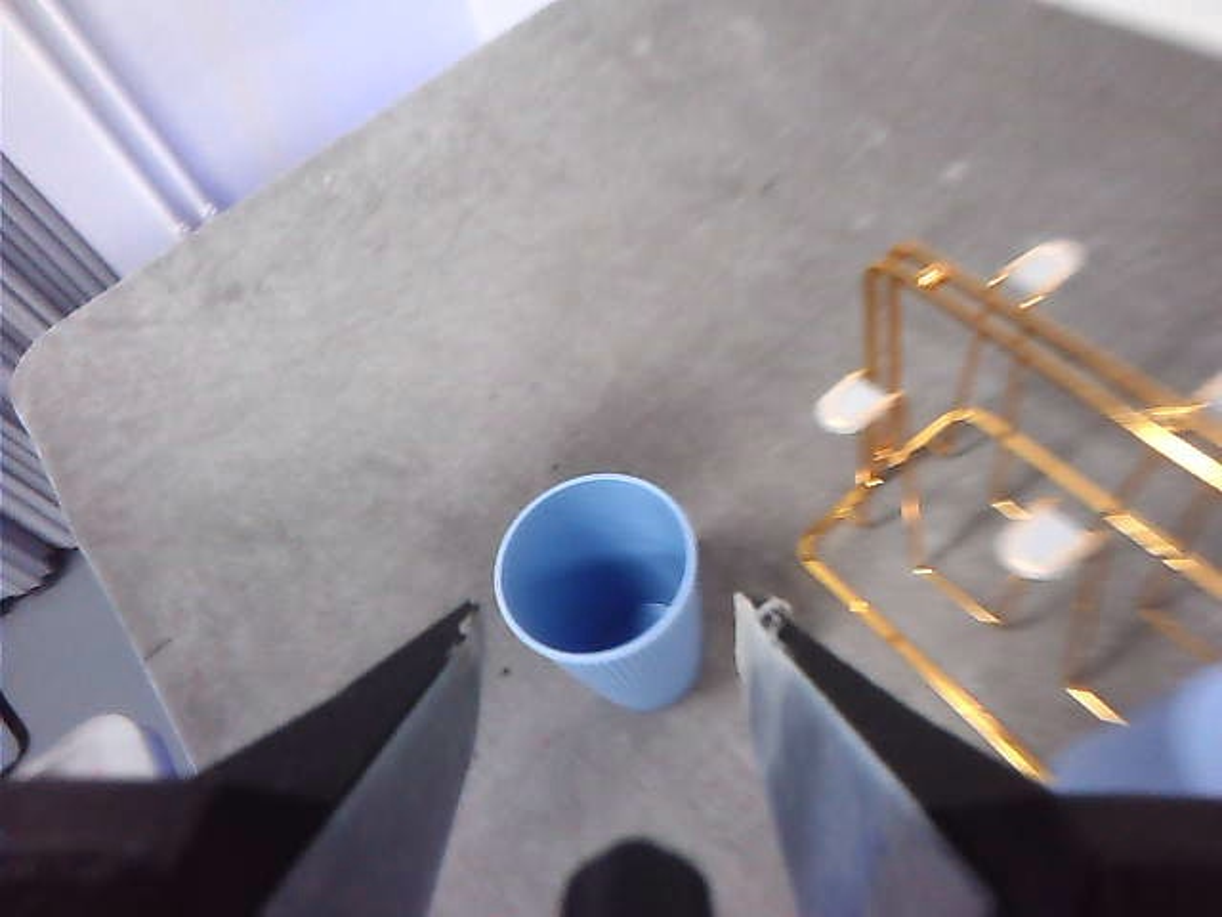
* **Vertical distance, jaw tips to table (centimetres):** 28.5
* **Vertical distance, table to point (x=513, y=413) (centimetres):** 0.0
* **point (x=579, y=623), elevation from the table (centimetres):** 1.9
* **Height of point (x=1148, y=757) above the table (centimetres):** 12.8
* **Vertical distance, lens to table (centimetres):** 40.9
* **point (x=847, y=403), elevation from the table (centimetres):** 14.1
